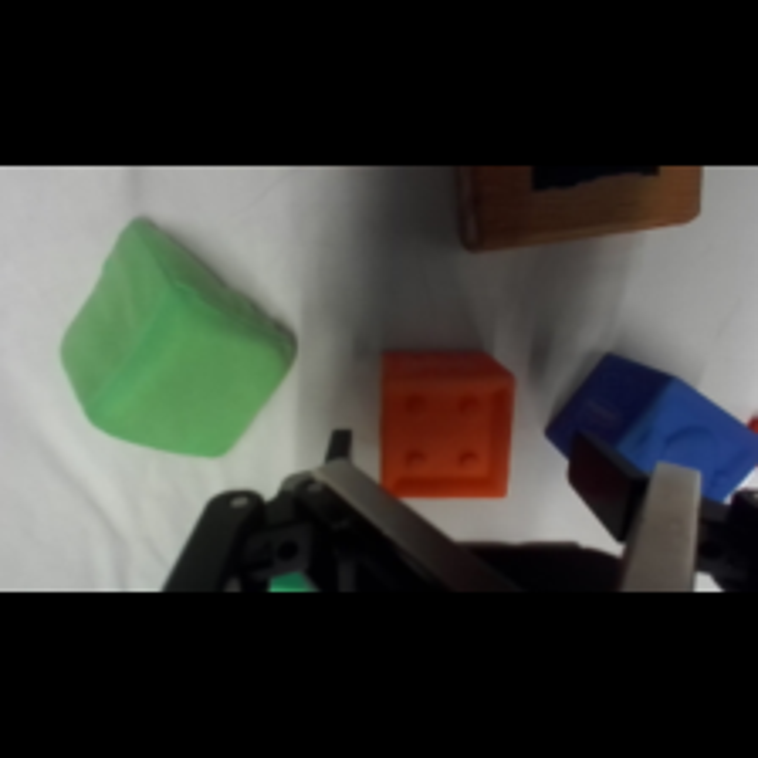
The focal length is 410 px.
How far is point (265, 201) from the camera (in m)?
0.20
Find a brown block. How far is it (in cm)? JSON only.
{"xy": [576, 204], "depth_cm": 16.3}
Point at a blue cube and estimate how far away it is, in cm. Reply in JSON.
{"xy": [651, 431], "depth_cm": 17.3}
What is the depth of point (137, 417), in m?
0.18
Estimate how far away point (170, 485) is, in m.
0.23
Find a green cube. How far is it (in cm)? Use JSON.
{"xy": [177, 340], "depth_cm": 16.8}
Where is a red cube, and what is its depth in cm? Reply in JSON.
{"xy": [444, 424], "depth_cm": 17.4}
